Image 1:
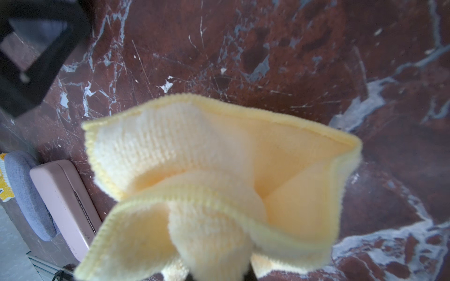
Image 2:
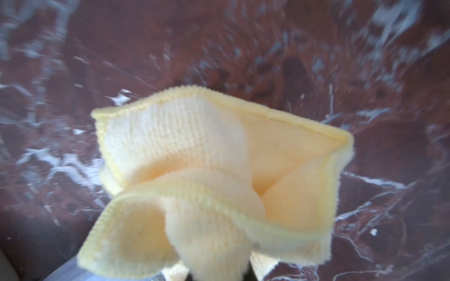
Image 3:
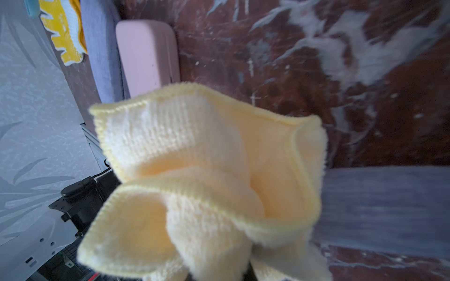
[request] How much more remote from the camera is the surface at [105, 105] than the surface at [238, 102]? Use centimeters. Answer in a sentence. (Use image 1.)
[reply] It's 5.3 centimetres farther away.
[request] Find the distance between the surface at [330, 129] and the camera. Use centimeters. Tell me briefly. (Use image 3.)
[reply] Around 10.9 centimetres.
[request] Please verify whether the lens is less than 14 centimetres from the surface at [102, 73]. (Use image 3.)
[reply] Nope
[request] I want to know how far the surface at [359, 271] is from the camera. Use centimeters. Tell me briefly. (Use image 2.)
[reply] About 16.0 centimetres from the camera.
